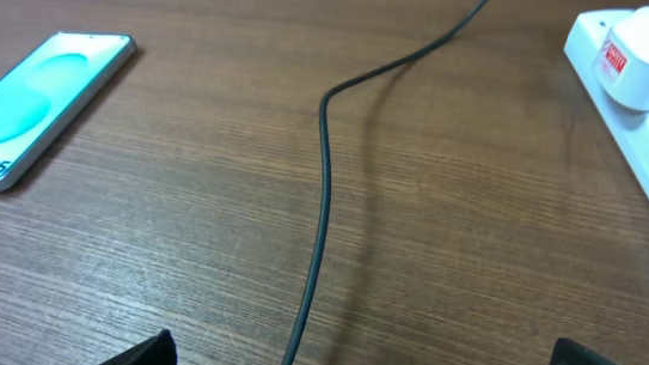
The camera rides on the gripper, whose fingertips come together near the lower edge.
To center on the phone at (38, 96), the arm must translate left.
For the arm to point straight at the phone at (38, 96), its up/down shift in the gripper's own frame is 3.8 cm up.
The axial distance from the jaws to the phone at (38, 96) is 17.7 cm.
